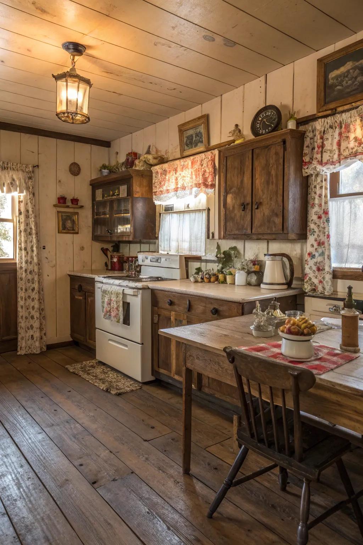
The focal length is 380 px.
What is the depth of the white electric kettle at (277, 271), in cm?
305.7
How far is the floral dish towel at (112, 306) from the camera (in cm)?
375.6
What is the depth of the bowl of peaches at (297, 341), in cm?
155.2
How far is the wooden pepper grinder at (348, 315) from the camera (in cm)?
164.9
